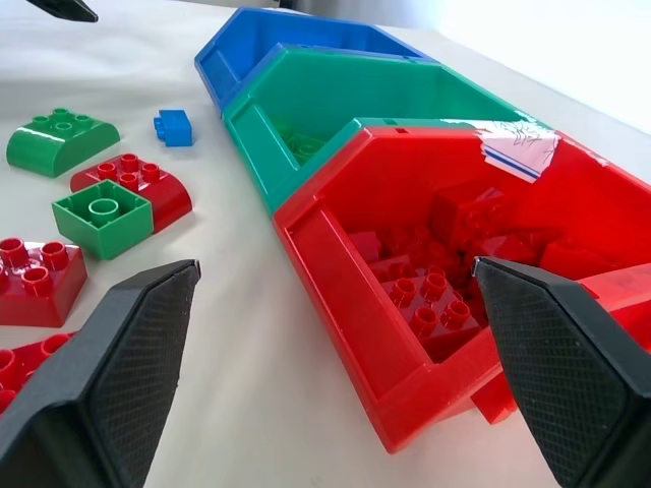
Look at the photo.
Which object is smaller, the small blue block at (173, 126) or the green block at (103, 218), in terms of real physical size?
Options: the green block | the small blue block
the small blue block
If the robot picked up the red block at (42, 275) and carried it to the small blue block at (173, 126), would that object end up farther from the camera or closer to it than where it started?
Options: farther | closer
farther
In image coordinates, must the green block at (103, 218) move up or down to reach the small blue block at (173, 126)?
Options: down | up
up
Relative to where the green block at (103, 218) is, is the small blue block at (173, 126) closer to the lens or farther from it?
Options: farther | closer
farther
